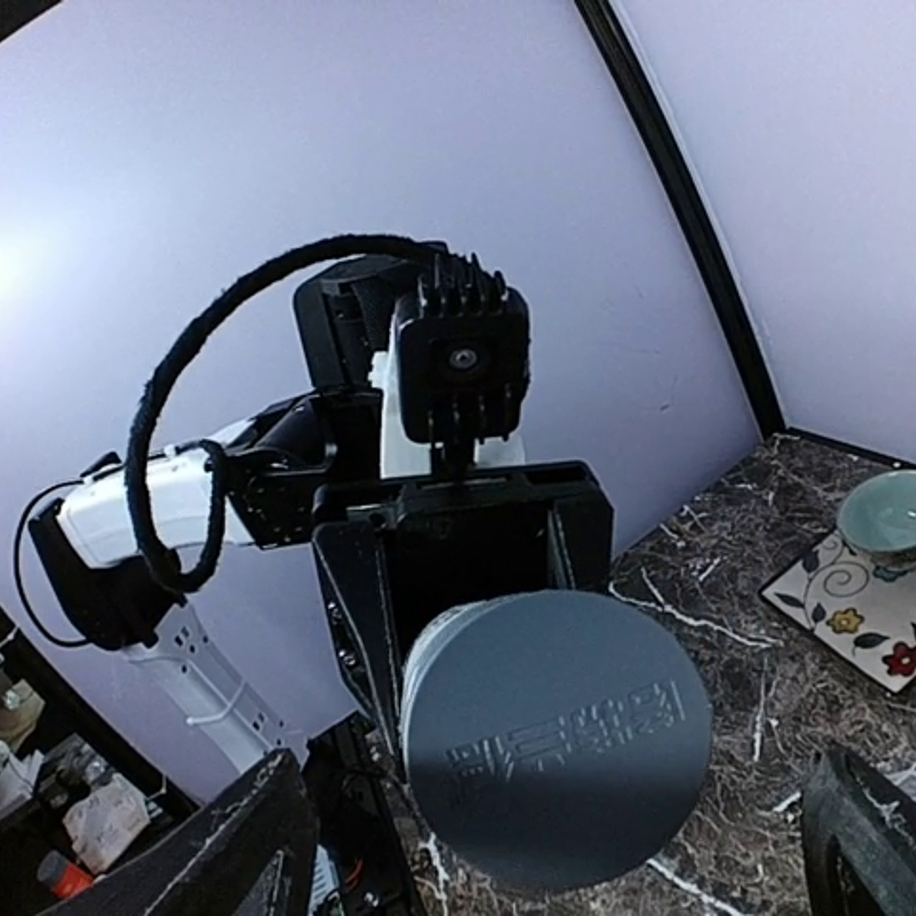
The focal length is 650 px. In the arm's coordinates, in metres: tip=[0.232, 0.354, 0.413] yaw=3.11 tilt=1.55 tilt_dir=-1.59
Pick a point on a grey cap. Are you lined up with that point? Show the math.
Grey cap: at (556, 710)
Going straight down, the gripper lands at: (558, 791)
Error right in the image ≈ 0.004 m
Error up in the image ≈ 0.008 m
Image right, in the arm's axes = (cos(yaw), sin(yaw)) = (cos(3.11), sin(3.11)) = (-1.000, 0.032)
Image up, in the arm's axes = (-sin(yaw), cos(yaw)) = (-0.032, -1.000)
Move = error right × image right + error up × image up = 0.004 × (-1.000, 0.032) + 0.008 × (-0.032, -1.000) = (-0.004, -0.008) m
Goal = tip + move = (0.232, 0.354) + (-0.004, -0.008) = (0.228, 0.346) m
Distance to move = √((-0.004)² + (-0.008)²) = 0.009 m
Lined up (within 0.02 m)? 0.009 < 0.02, so yes
